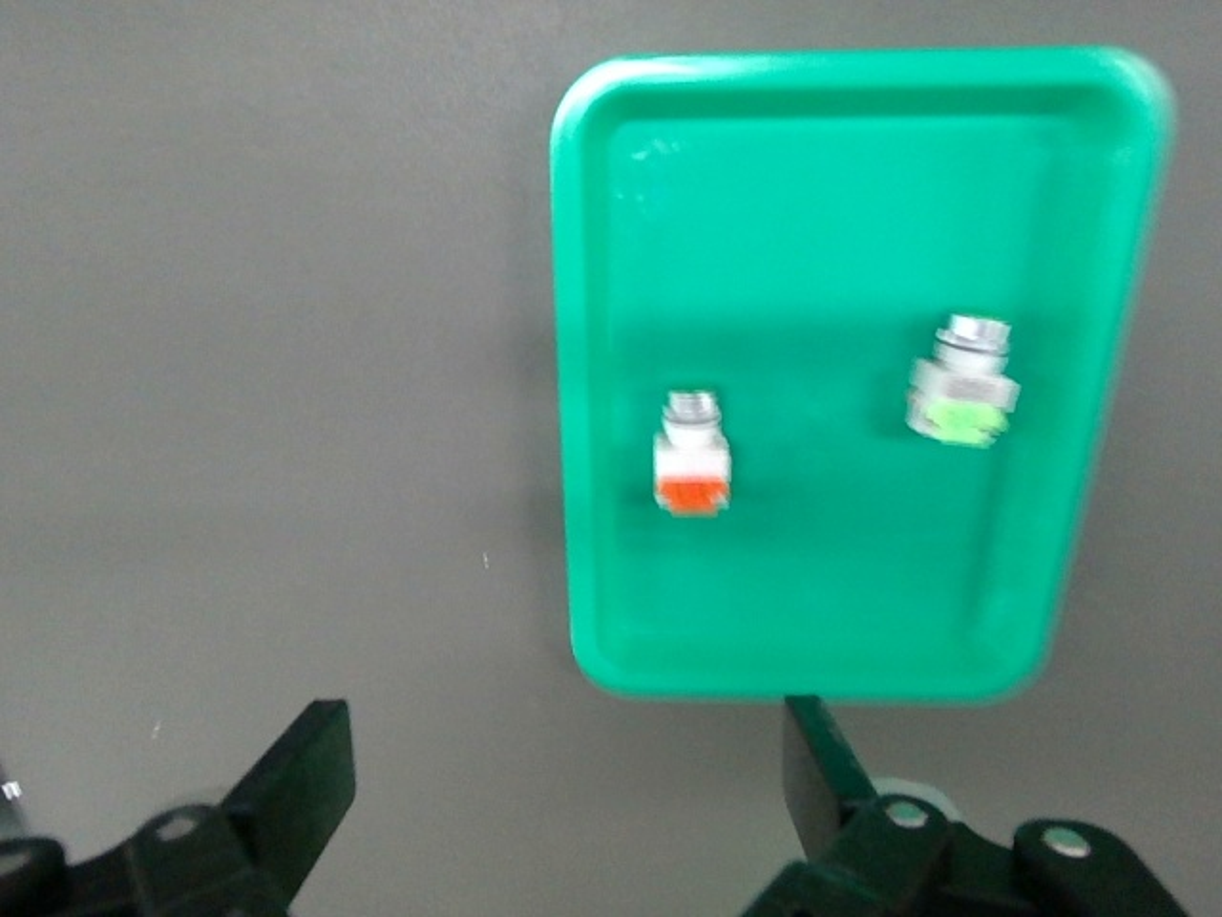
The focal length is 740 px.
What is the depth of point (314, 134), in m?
0.351
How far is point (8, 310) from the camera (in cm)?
39.0
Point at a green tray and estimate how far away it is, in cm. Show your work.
Position in the image: (631, 287)
Opposite edges: (859, 53), (873, 700)
Size in pixels = sqrt((873 - 859)^2 + (700 - 53)^2) = 647 px
Actual size ≈ 33.3 cm
Depth = focal length * actual size / size in pixels = 740 * 33.3 / 647 = 38.1 cm
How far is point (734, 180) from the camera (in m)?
0.349
